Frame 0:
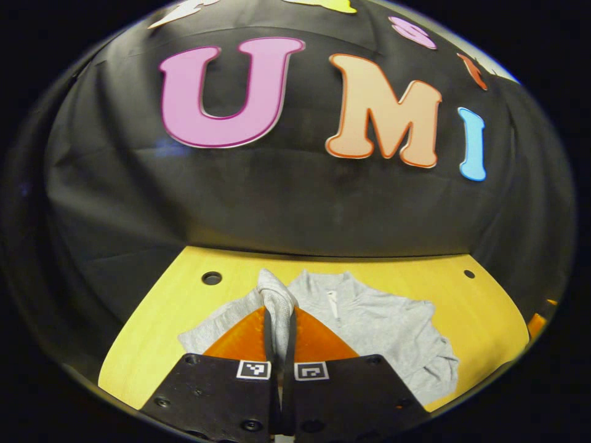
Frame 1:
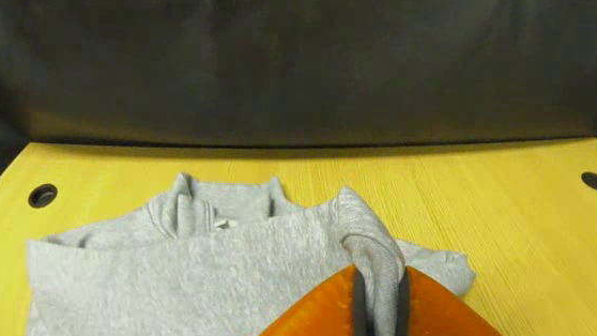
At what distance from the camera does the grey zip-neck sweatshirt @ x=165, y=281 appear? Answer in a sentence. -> Looking through the camera, the grey zip-neck sweatshirt @ x=165, y=281 is about 28.4 cm away.
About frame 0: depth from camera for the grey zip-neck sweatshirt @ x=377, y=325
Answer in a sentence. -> The z-distance from the camera to the grey zip-neck sweatshirt @ x=377, y=325 is 31.5 cm.
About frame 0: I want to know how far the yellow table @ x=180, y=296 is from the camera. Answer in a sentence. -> Seen from the camera, the yellow table @ x=180, y=296 lies at a depth of 35.7 cm.
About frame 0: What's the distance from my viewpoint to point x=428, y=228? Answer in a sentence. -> From the lens, point x=428, y=228 is about 49.2 cm away.
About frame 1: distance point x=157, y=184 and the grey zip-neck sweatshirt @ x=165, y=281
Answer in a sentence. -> Point x=157, y=184 and the grey zip-neck sweatshirt @ x=165, y=281 sit about 18.0 cm from each other.
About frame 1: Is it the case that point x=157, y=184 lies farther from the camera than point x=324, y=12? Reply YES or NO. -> YES
